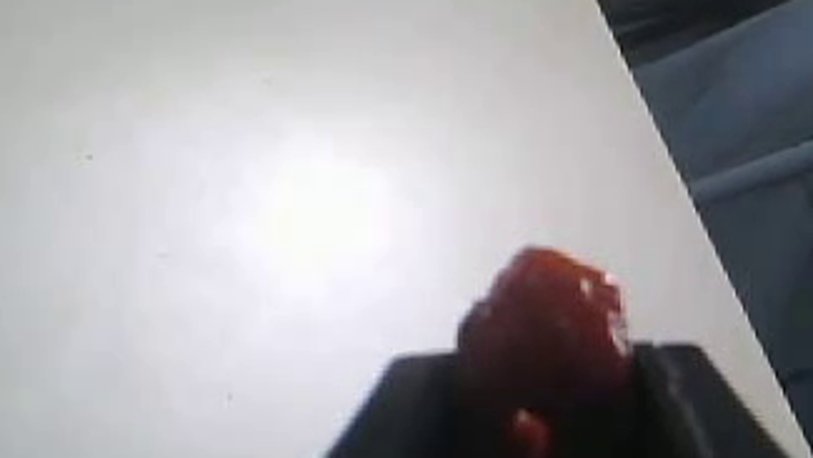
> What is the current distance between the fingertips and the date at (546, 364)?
Close to 0.5 in.
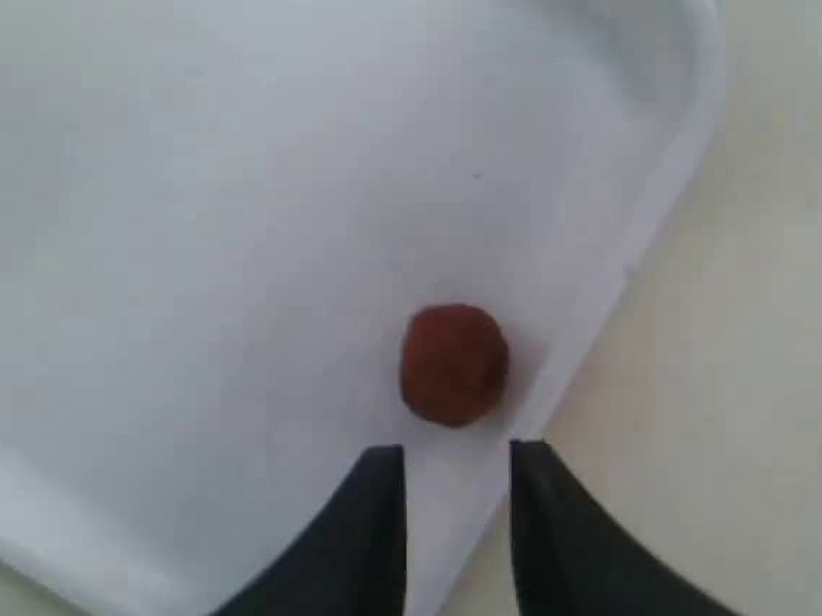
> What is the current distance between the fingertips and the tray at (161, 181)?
Close to 4.1 in.
